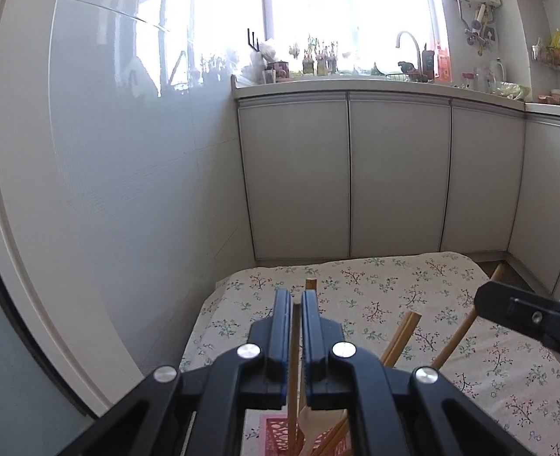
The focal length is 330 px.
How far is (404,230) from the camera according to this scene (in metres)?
0.986

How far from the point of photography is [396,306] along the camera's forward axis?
45.3 centimetres

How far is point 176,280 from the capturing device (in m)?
0.536

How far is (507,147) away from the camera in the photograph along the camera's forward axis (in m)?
0.772

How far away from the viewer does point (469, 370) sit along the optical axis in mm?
284

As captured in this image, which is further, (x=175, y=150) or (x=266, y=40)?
(x=266, y=40)

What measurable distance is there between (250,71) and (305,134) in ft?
1.498

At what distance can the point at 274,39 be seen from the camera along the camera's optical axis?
1282 millimetres

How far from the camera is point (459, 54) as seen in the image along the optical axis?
42.01 inches

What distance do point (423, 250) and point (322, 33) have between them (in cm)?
128.0

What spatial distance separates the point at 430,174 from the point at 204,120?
2.627 ft

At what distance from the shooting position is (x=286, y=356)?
71 millimetres

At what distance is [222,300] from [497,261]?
123.9 cm

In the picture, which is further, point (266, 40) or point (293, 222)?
point (266, 40)

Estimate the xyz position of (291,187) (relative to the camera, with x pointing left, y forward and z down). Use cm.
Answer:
(-4.1, 99.1, -15.1)

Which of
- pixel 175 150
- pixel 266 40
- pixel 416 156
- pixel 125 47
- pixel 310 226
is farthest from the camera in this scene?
pixel 266 40

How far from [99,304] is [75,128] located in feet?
0.790

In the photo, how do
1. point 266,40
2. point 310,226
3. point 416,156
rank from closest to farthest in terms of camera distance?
point 416,156
point 310,226
point 266,40

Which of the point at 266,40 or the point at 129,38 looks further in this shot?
the point at 266,40

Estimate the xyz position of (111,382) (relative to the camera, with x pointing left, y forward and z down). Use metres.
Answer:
(0.157, 0.180, 0.139)

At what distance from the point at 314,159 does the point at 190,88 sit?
51.0 centimetres

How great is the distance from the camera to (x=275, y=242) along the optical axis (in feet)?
3.581

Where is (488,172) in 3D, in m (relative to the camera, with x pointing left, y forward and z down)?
(-0.836, 0.832, -0.227)
